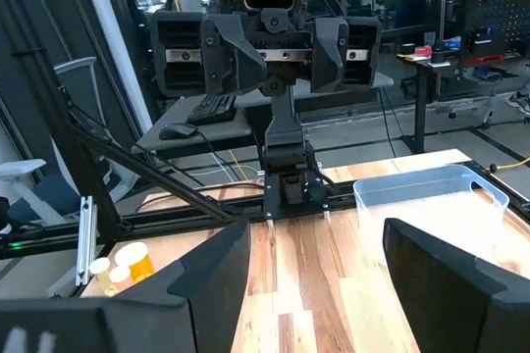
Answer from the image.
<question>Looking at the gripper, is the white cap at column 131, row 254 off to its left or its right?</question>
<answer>left</answer>
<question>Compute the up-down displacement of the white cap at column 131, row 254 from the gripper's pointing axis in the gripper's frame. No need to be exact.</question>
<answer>down: 0.22 m</answer>
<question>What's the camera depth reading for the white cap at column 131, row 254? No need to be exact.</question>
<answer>0.47 m</answer>
